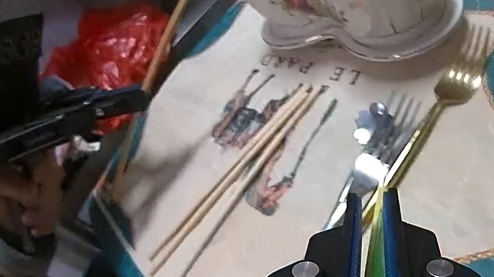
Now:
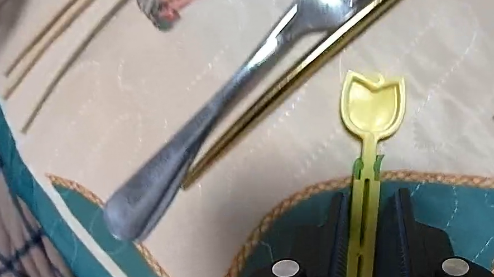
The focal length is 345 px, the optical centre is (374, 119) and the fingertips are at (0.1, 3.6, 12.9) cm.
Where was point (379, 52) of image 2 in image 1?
[415, 189]
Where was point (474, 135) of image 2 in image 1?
out of view
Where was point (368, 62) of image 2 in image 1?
[409, 198]
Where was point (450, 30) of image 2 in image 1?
[457, 154]
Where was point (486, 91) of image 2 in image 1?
out of view
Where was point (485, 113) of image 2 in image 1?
out of view
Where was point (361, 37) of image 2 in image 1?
[401, 183]
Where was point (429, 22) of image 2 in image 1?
[442, 155]
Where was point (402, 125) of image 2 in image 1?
[442, 229]
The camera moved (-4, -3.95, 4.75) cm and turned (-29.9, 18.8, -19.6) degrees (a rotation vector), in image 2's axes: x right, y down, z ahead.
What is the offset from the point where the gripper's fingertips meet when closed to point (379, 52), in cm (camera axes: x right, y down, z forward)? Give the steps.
In image 1: (415, 189)
Lens distortion: small
Corrected for the turn = (415, 189) rotated by (29.9, -18.8, 19.6) degrees = (305, -5)
Parallax in x = 305 - 379 = -74 px
Pixels from centre = 305 - 374 = -69 px
Depth = (focal length * move right - pixels from centre * move ahead) / parallax = (345 * (-4) - (-69) * 4.75) / (-74) = (-1380 - (-327.75)) / (-74) = -1052.25 / (-74) = 14.2 cm
Right of the camera = (x - centre x) * depth / focal length = (379 - 374) * 14.2 / 345 = 0.2 cm
Down from the camera = (y - centre y) * depth / focal length = (52 - 119) * 14.2 / 345 = -2.8 cm
Offset = (right, down, depth) - fingertips = (0.2, -2.8, 14.2) - (0.1, 3.6, 12.9) = (0.1, -6.4, 1.3) cm
Would the fingertips close on that exact spot? no
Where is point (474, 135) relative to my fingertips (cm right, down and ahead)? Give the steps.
In image 1: out of view, so can't triangulate
Depth by eye: about 13.6 cm
Right of the camera: about 4.1 cm
Down from the camera: about 0.7 cm
Offset = (right, down, depth) - fingertips = (4.1, 0.7, 13.6) - (0.1, 3.6, 12.9) = (4.0, -2.9, 0.7) cm
Would the fingertips close on that exact spot? no
